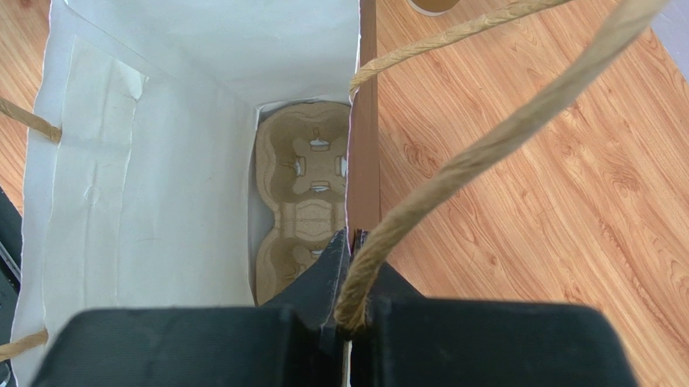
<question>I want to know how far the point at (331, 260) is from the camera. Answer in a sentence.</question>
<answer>The estimated depth of the point at (331, 260) from the camera is 10.9 centimeters.</answer>
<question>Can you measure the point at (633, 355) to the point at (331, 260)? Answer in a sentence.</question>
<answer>As the crow flies, the point at (633, 355) to the point at (331, 260) is 49.1 centimeters.</answer>
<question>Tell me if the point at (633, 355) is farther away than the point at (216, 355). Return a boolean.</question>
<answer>true</answer>
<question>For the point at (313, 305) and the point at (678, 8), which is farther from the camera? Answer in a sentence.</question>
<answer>Of the pair the point at (313, 305) and the point at (678, 8), the one farther out is the point at (678, 8).</answer>
